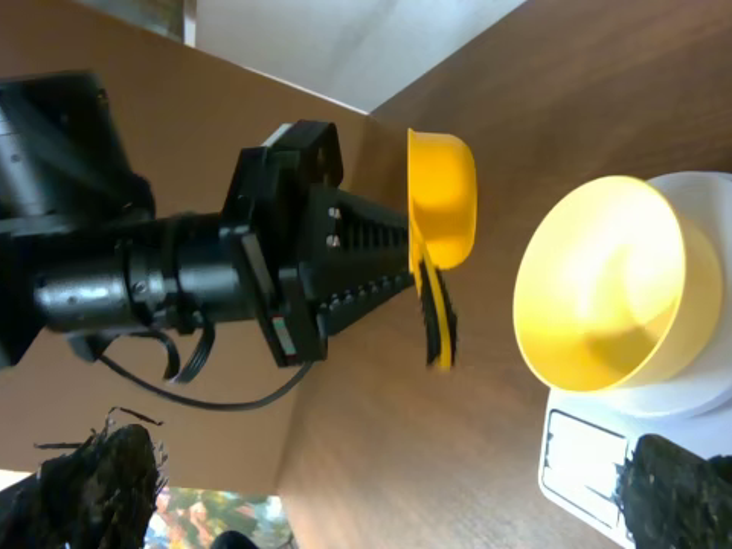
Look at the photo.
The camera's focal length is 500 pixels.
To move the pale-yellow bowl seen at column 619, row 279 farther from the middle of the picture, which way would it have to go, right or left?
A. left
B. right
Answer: B
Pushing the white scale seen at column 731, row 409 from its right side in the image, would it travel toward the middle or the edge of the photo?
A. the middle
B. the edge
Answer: A
